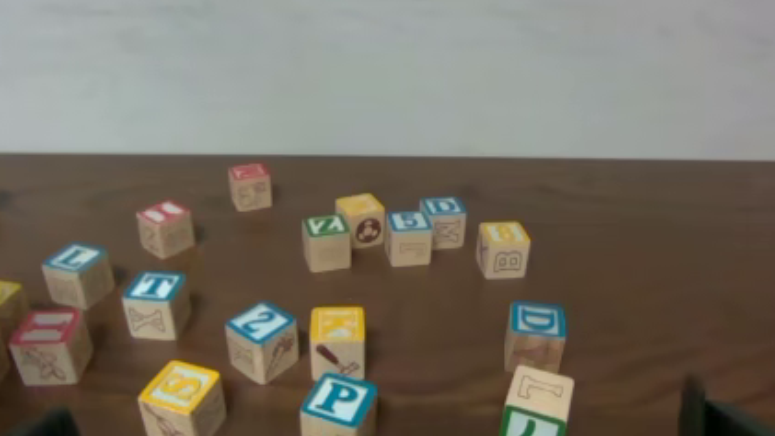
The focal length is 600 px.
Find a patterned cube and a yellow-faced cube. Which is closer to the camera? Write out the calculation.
Patterned cube: pixel (260, 332), depth ~ 33.3 cm
Yellow-faced cube: pixel (501, 247), depth ~ 42.7 cm
Comparison: 33.3 < 42.7
Answer: patterned cube
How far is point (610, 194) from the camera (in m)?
0.57
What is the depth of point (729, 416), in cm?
8.6
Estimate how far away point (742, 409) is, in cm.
33.6
